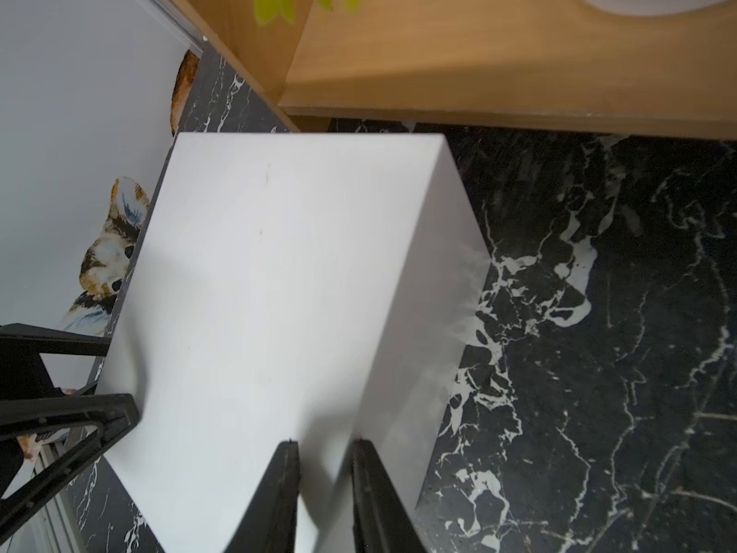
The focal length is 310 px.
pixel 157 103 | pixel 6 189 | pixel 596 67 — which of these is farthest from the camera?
pixel 157 103

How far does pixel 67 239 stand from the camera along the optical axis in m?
0.427

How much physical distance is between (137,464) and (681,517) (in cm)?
25.8

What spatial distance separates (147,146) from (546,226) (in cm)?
58.6

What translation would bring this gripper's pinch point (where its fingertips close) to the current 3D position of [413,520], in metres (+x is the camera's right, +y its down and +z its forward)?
(0.042, 0.100, 0.118)

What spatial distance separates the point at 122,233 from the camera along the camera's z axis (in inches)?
19.24

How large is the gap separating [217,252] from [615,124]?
17.8 centimetres

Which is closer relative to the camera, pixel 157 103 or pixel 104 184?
pixel 104 184

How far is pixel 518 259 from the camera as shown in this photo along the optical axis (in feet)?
0.704

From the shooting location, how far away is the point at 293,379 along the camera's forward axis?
0.102 meters

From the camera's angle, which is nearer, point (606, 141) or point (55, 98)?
point (606, 141)

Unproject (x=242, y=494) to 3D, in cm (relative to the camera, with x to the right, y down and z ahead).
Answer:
(-4.4, 7.0, 10.1)

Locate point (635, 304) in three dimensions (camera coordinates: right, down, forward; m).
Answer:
(0.142, 0.014, 0.188)

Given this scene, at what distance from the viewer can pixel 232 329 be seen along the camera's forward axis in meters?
0.119

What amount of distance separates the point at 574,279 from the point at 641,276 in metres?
0.029

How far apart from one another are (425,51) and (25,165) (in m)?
0.536

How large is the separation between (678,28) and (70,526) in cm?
73.4

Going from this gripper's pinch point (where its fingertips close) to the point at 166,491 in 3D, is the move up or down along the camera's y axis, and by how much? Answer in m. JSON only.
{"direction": "down", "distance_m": 0.033}

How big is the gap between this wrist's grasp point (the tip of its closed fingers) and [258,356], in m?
0.041

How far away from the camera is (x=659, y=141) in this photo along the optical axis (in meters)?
0.197

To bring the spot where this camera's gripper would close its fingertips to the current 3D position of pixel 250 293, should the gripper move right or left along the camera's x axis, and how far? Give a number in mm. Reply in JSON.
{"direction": "left", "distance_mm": 35}

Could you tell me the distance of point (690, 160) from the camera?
19.0 cm

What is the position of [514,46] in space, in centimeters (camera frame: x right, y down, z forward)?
(6.9, -10.4, 16.2)

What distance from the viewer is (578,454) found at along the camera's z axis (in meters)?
0.186

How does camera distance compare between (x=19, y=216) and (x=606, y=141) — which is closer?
(x=606, y=141)

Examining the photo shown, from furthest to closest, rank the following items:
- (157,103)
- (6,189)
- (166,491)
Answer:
(157,103), (6,189), (166,491)

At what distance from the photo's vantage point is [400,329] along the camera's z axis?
108mm
